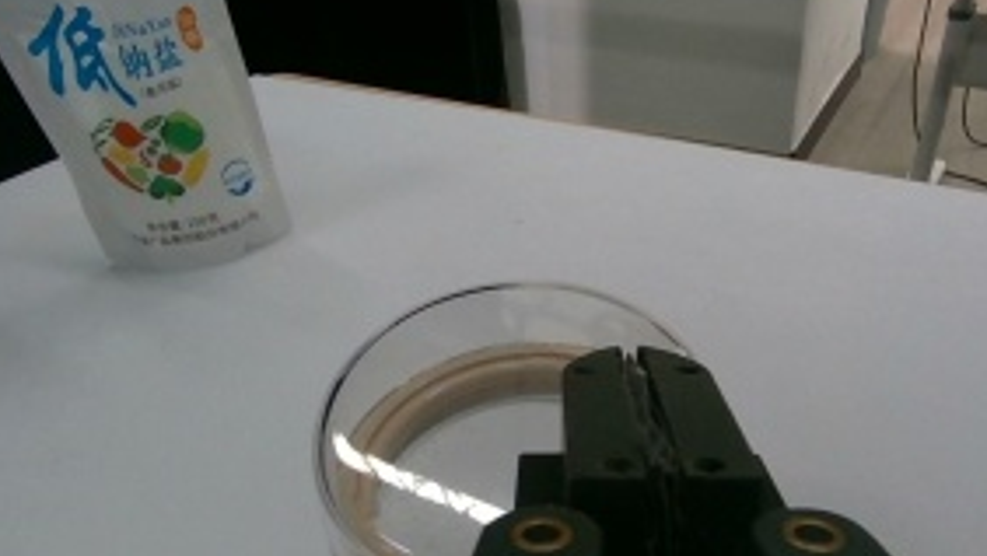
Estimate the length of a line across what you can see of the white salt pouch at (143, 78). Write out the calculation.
Actual span ≈ 10.1 cm
Endpoints: (45, 130), (234, 30)
Apparent span = √((234 − 45)² + (130 − 30)²) = 214 px
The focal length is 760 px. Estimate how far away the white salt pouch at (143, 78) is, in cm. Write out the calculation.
Depth = focal length × actual span ÷ apparent span = 760 × 10.1 ÷ 214 = 35.9 cm
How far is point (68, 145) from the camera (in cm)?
36.1
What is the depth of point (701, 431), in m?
0.091
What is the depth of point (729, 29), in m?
1.625
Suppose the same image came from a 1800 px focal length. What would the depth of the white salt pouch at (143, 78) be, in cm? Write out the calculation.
Depth = focal length × actual span ÷ apparent span = 1800 × 10.1 ÷ 214 = 85.0 cm
